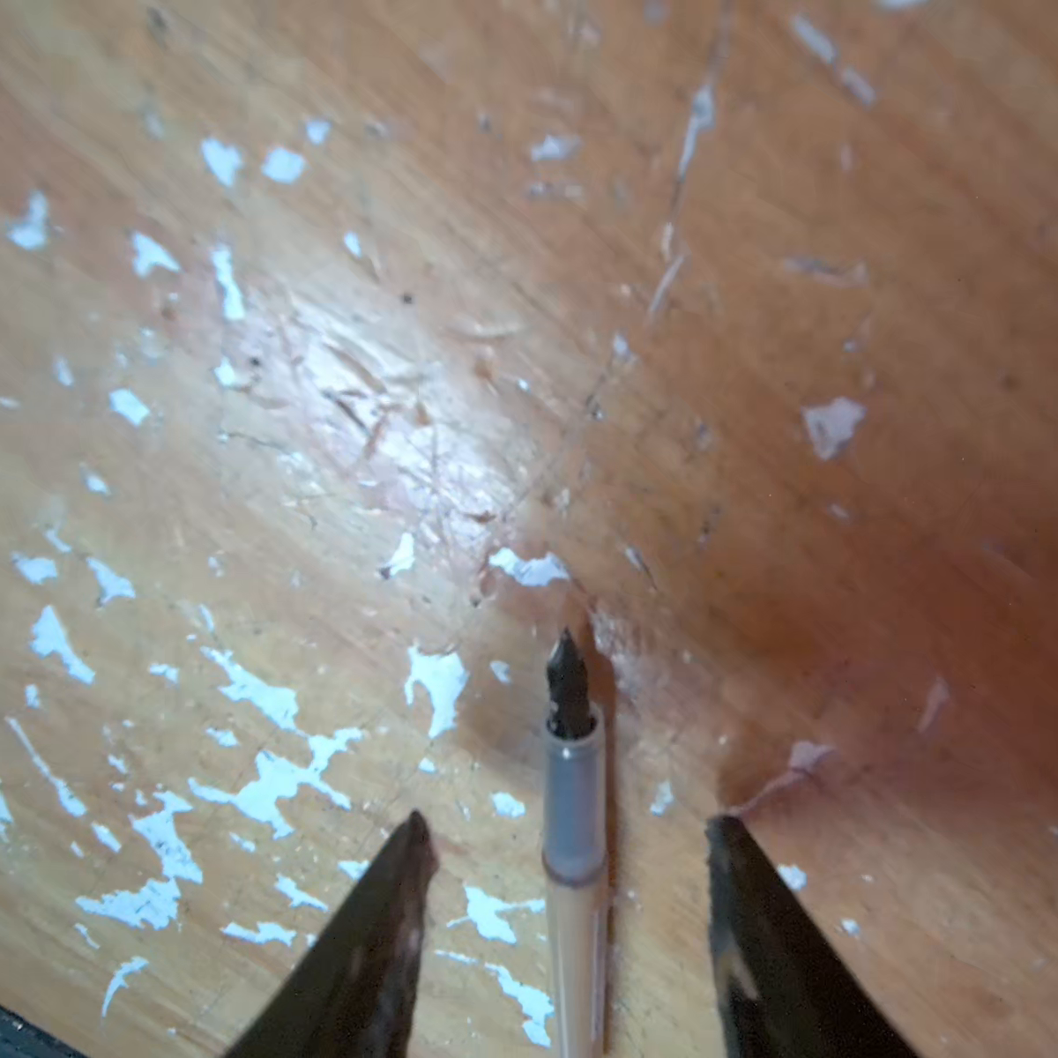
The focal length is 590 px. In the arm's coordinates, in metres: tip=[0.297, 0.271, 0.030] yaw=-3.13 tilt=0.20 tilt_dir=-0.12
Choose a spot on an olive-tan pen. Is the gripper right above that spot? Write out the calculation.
Olive-tan pen: at (572, 825)
Going straight down, the gripper lands at: (566, 831)
Gap right in the picture ≈ 0.001 m
Gap up in the picture ≈ 0.001 m
Picture right, in the arm's axes = (cos(yaw), sin(yaw)) = (cos(-3.13), sin(-3.13)) = (-1.000, -0.012)
Picture up, in the arm's axes = (-sin(yaw), cos(yaw)) = (0.012, -1.000)
Move = gap right × picture right + gap up × picture up = 0.001 × (-1.000, -0.012) + 0.001 × (0.012, -1.000) = (-0.001, -0.001) m
Goal = tip + move = (0.297, 0.271) + (-0.001, -0.001) = (0.296, 0.270) m
Distance to move = √((-0.001)² + (-0.001)²) = 0.001 m
Lined up (within 0.02 m)? 0.001 < 0.02, so yes
